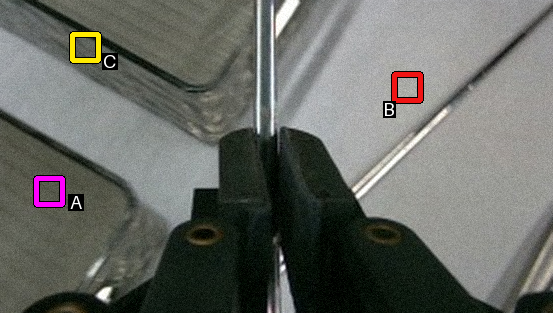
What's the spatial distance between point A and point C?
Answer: It's about 3.4 inches.
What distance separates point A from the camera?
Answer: About 8.7 inches from the camera.
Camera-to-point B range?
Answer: Estimated at 9.7 inches.
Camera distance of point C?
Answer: Maybe 7.2 inches.
